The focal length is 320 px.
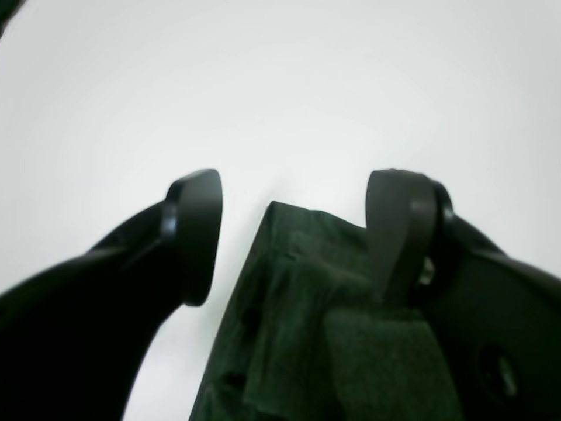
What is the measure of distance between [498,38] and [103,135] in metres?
0.30

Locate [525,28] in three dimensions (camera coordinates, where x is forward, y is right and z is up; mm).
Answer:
(254, 210, 155)

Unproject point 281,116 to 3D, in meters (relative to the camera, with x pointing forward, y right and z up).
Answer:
(0.207, 0.001, 0.061)

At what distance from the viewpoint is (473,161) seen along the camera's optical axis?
21.0cm

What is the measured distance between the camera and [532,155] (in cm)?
21.7

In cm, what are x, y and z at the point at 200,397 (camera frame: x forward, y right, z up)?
(15.6, -3.8, -9.1)

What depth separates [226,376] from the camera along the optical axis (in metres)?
0.15

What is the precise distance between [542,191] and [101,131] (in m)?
0.29

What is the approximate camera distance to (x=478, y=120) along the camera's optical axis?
8.70 inches

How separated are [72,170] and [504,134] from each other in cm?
28.3

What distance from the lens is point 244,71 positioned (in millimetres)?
214

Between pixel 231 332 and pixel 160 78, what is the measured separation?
6.28 inches

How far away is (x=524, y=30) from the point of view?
0.25 meters

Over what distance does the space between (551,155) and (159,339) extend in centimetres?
28.7

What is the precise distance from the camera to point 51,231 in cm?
17.5

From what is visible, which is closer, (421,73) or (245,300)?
(245,300)

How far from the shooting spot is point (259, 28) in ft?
0.74

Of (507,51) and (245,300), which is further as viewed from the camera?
(507,51)

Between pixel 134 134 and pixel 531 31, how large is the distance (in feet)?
1.06

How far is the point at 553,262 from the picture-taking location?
0.19m
